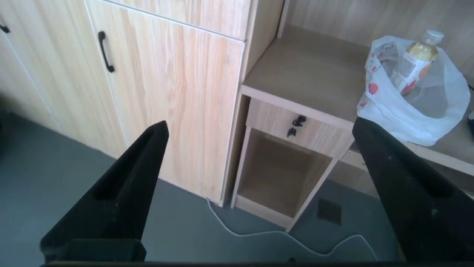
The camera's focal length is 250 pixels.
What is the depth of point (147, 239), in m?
0.942
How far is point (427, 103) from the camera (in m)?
0.601
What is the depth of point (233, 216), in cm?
103.6
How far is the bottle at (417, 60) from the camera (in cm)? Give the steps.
True span ≈ 6.5 cm
Edge pixels: (405, 52), (429, 68)
Span in the image = √((429 − 405)² + (68 − 52)²) = 29 px
Depth = focal length × true span ÷ span in the image = 250 × 6.5 ÷ 29 = 56.0 cm
